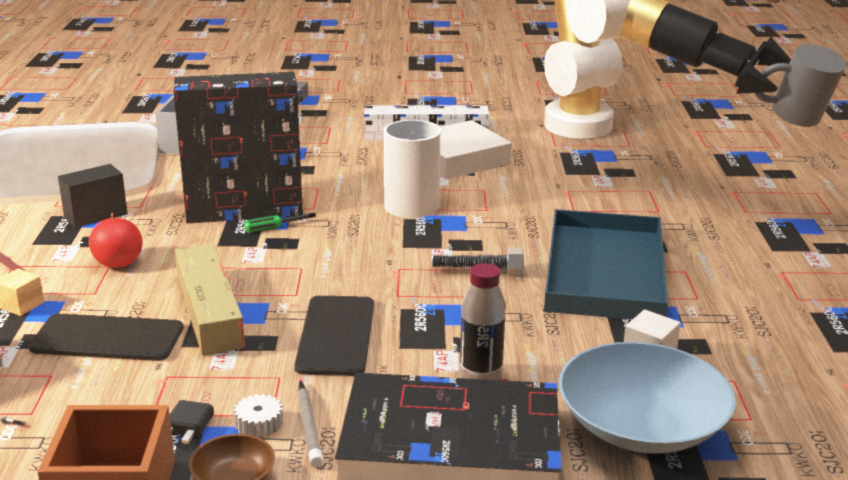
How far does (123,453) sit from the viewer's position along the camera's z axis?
3.375 ft

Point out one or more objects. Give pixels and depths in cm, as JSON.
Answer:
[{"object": "screwdriver", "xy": [272, 222], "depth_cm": 146.9}]

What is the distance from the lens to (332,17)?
239.7 cm

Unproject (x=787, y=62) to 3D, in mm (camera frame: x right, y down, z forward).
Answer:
(479, -234, 1448)

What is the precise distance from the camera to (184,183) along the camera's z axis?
4.802 ft

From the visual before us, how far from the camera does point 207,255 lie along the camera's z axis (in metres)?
1.325

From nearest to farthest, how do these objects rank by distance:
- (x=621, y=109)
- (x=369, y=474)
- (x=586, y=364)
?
1. (x=369, y=474)
2. (x=586, y=364)
3. (x=621, y=109)

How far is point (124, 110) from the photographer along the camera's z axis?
187.4 centimetres

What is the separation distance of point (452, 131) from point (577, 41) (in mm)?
248

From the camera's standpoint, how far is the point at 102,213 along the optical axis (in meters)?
1.491

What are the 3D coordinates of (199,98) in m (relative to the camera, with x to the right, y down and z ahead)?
(-0.289, -0.182, 1.415)

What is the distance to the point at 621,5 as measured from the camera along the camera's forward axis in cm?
145.1

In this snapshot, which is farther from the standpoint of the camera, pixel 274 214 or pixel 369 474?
pixel 274 214

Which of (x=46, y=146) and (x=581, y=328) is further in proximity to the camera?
(x=46, y=146)

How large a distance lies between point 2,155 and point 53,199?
0.201 meters

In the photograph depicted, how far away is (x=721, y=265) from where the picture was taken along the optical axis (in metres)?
1.402

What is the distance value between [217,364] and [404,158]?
1.396 ft

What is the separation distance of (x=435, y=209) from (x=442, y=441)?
1.837 ft
